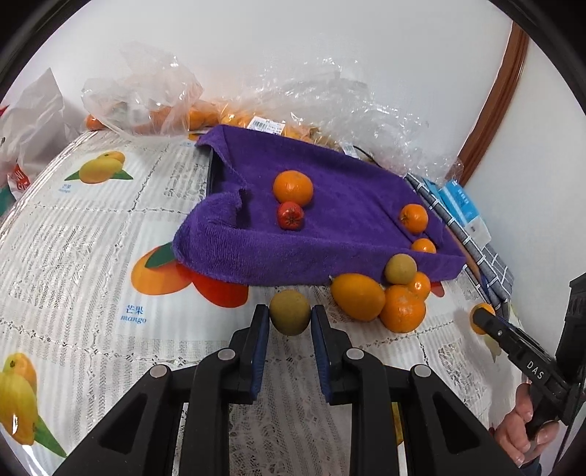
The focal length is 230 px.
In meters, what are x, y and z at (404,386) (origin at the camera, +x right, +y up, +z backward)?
(0.040, -0.046, -0.061)

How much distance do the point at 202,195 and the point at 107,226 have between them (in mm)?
95

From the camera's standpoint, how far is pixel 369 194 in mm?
318

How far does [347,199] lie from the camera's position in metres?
0.285

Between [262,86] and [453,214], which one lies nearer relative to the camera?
[262,86]

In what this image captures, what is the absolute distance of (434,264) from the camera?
0.211 meters

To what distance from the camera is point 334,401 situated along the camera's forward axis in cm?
6.2

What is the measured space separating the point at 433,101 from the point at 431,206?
0.368m

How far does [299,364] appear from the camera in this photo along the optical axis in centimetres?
12.6

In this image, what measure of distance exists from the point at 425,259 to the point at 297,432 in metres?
0.191

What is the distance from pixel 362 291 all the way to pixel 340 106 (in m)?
0.408

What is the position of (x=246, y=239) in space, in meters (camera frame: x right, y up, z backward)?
(-0.025, 0.008, -0.129)

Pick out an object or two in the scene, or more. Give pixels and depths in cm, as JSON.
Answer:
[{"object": "small round greenish-brown fruit", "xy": [290, 312], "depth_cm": 10.8}]

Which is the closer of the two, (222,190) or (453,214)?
(222,190)

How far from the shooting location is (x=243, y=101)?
333mm

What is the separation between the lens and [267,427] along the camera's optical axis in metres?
0.092

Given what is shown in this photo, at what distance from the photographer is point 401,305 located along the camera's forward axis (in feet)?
0.502

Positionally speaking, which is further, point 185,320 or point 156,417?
point 185,320
